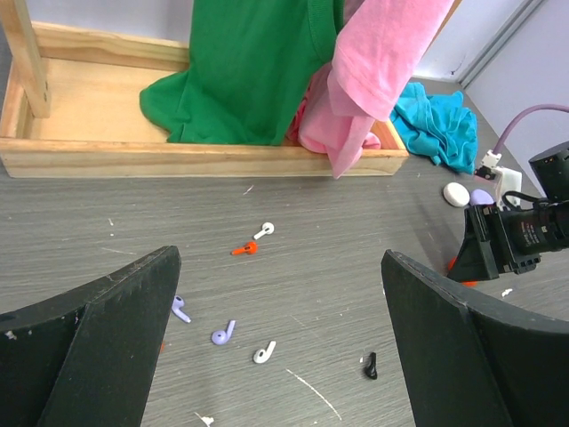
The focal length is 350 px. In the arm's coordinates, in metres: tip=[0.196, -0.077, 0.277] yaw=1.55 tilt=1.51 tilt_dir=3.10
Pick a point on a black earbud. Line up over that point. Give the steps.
Black earbud: pixel (370, 371)
Where the gripper would land: (200, 376)
Error right in the image ~ 0.195 m
Error up in the image ~ 0.015 m
Image right, in the arm's axes = (cos(yaw), sin(yaw)) = (cos(1.55), sin(1.55)) = (0.021, 1.000)
Image up, in the arm's axes = (-sin(yaw), cos(yaw)) = (-1.000, 0.021)
Move = error right * image right + error up * image up = 0.195 * (0.021, 1.000) + 0.015 * (-1.000, 0.021) = (-0.011, 0.195) m
New position = tip + move = (0.196, -0.077) + (-0.011, 0.195) = (0.185, 0.118) m
Distance to move = sqrt((-0.011)**2 + 0.195**2) = 0.195 m
Lined up before the move (within 0.02 m)? 0.195 >= 0.02, so no
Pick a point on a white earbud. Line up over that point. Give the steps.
White earbud: pixel (261, 355)
Where the gripper would land: (200, 376)
Error right in the image ~ 0.064 m
Error up in the image ~ 0.024 m
Image right, in the arm's axes = (cos(yaw), sin(yaw)) = (cos(1.55), sin(1.55)) = (0.021, 1.000)
Image up, in the arm's axes = (-sin(yaw), cos(yaw)) = (-1.000, 0.021)
Move = error right * image right + error up * image up = 0.064 * (0.021, 1.000) + 0.024 * (-1.000, 0.021) = (-0.023, 0.065) m
New position = tip + move = (0.196, -0.077) + (-0.023, 0.065) = (0.173, -0.012) m
Distance to move = sqrt((-0.023)**2 + 0.065**2) = 0.069 m
Lined up before the move (within 0.02 m)? 0.069 >= 0.02, so no
